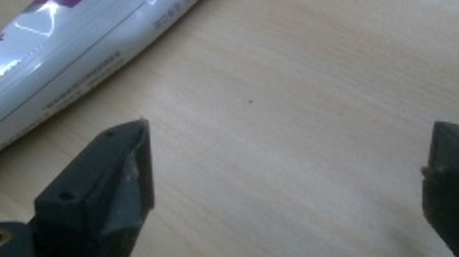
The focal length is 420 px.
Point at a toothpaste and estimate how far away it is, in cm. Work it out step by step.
Pixel: (103, 22)
Endpoints: (32, 4), (99, 81)
Size in pixels = sqrt((99 - 32)**2 + (81 - 4)**2) = 102 px
Physical size ~ 3.2 cm
Distance from the camera = focal length * physical size / size in pixels = 420 * 3.2 / 102 = 13.2 cm
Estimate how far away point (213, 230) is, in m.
0.12
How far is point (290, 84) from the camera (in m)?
0.15
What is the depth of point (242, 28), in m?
0.16
